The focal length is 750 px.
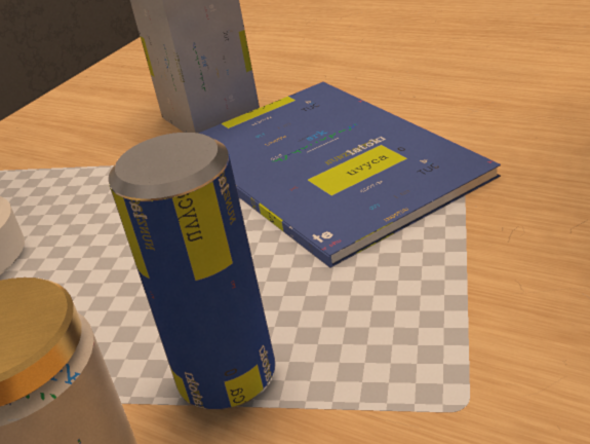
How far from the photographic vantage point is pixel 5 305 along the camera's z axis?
12.39 inches

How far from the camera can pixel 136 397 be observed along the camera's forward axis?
399 millimetres

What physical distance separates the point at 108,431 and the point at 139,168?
0.113 m

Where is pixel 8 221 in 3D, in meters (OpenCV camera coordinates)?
(-0.193, 0.000, 0.512)

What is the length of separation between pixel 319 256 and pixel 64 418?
0.685 feet

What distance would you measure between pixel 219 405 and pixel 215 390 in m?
0.011

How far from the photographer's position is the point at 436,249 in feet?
1.524

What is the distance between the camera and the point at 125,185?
31.3 centimetres

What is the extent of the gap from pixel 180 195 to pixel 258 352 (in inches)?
4.00

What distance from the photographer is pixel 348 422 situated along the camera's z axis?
1.192ft

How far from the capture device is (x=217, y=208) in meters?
0.320

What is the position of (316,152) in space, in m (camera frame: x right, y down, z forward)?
(0.016, -0.052, 0.568)

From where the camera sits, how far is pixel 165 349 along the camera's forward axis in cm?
37.0

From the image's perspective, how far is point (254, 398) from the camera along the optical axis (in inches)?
15.17

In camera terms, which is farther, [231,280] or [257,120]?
[257,120]

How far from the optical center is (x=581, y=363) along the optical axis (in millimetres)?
372

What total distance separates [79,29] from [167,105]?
0.555 metres

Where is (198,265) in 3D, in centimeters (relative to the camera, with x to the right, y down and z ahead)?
(-4.2, 1.9, 32.8)

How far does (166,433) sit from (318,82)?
0.407 m
